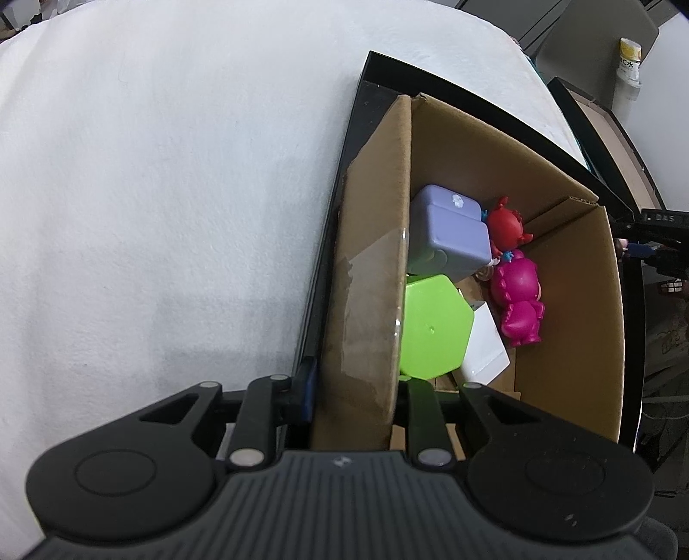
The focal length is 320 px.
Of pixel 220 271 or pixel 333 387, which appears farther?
pixel 220 271

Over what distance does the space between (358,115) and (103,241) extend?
215 millimetres

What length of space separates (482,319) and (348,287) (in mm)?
102

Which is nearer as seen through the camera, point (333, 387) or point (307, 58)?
point (333, 387)

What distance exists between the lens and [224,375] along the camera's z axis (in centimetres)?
16.8

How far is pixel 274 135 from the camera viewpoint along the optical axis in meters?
0.211

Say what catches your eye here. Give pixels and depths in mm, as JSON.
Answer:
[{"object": "box", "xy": [573, 276], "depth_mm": 176}]

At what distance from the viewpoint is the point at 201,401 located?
0.271 feet

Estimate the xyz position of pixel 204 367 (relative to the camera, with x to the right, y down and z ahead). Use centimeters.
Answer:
(-7.5, 4.3, 16.5)

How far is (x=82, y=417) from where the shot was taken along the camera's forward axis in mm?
134

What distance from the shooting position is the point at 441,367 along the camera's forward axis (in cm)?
14.0

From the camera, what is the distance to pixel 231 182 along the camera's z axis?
194 millimetres

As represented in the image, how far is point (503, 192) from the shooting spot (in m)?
0.172

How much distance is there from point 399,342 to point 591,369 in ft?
0.497

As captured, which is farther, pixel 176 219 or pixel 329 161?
pixel 329 161

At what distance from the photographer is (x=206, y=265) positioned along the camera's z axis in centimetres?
17.8

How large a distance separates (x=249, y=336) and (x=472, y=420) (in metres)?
0.132

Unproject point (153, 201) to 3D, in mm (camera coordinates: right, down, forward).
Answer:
(-119, -57, 176)
